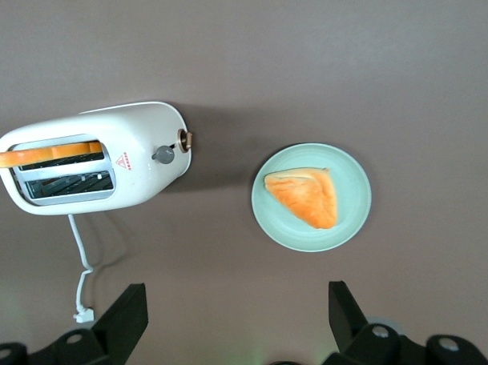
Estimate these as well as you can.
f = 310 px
Operator: How far away is the toaster at (96, 157) from the hand's fingertips? In inches, please. Round it.
Robot: The fingertips are 13 inches from the toaster at (96, 157).
Operator: What depth would a depth sensor at the camera report for the button at (164, 154)? In inches, please. Round it.
Robot: Roughly 16 inches.
Operator: Am I supposed to move up or down in my camera frame to point at the button at (164, 154)?
Robot: Head up to aim at the button at (164, 154).
